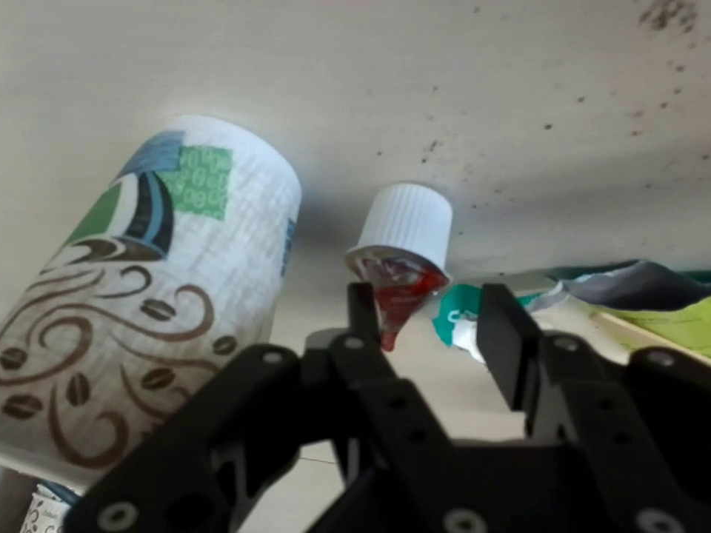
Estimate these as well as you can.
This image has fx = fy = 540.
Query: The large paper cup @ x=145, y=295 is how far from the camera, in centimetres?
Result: 13.6
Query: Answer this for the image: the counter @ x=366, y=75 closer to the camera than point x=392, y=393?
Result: no
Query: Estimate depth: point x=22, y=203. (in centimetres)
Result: 26.4
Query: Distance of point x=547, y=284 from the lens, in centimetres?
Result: 20.9
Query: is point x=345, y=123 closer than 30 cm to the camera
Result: yes
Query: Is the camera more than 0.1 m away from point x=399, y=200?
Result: yes
